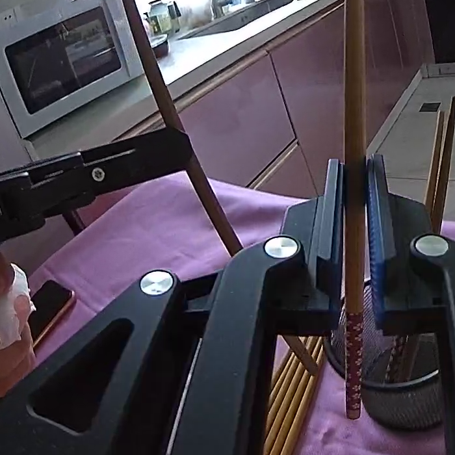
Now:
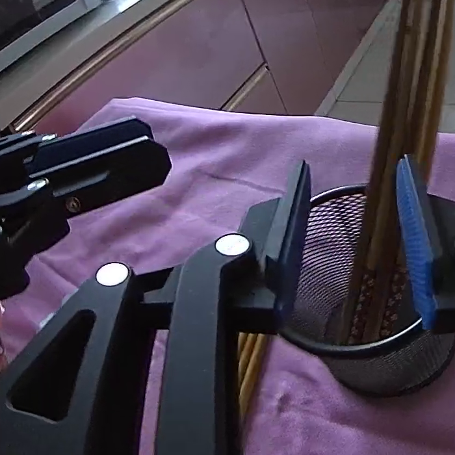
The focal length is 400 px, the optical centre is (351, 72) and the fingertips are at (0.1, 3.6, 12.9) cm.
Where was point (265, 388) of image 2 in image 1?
[312, 425]
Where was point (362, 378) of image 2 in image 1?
[390, 413]
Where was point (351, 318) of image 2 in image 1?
[385, 367]
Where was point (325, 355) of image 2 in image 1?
[361, 387]
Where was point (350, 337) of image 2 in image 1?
[383, 379]
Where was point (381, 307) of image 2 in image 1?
[411, 361]
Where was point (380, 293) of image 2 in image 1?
[410, 350]
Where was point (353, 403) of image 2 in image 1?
[385, 435]
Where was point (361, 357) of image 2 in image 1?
[388, 392]
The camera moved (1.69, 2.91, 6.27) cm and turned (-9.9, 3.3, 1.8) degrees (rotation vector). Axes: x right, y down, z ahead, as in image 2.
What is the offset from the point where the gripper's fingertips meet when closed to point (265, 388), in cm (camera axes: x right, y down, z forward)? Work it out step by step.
Match in image 1: (312, 425)
Lens distortion: too large to triangulate
Depth by eye ≈ 17.7 cm
Right of the camera ≈ -5.1 cm
Down from the camera ≈ 18.7 cm
From the fingertips = (right, down, depth) − fingertips = (-5.1, 18.7, 17.7) − (0.1, 3.6, 12.9) = (-5.2, 15.1, 4.8) cm
Between the fingers? no
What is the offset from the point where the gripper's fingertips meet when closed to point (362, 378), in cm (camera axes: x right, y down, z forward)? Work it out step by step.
Match in image 1: (390, 413)
Lens distortion: too large to triangulate
Depth by eye ≈ 15.3 cm
Right of the camera ≈ 0.5 cm
Down from the camera ≈ 15.0 cm
From the fingertips = (right, down, depth) − fingertips = (0.5, 15.0, 15.3) − (0.1, 3.6, 12.9) = (0.4, 11.4, 2.4) cm
Between the fingers? no
